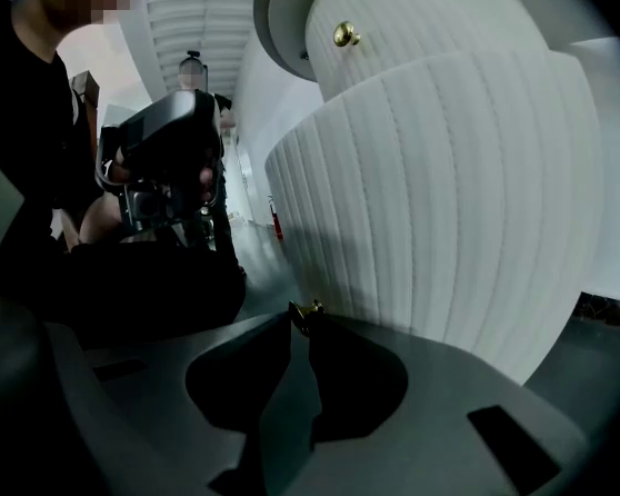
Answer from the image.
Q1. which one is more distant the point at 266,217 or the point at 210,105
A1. The point at 266,217.

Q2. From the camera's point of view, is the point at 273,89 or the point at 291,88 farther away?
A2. The point at 273,89.

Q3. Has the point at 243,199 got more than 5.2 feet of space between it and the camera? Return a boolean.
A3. True

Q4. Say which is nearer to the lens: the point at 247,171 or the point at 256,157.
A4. The point at 256,157.

